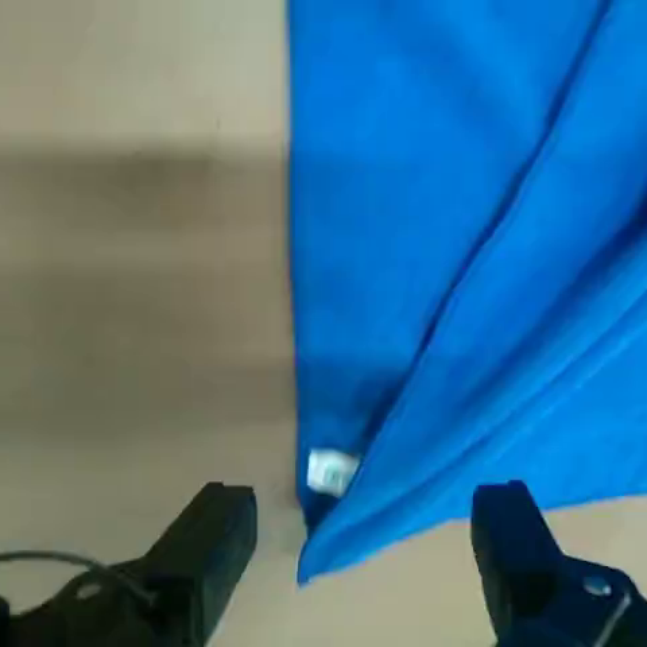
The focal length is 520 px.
Side to side, the width of the small white tag is about 2.4 centimeters.
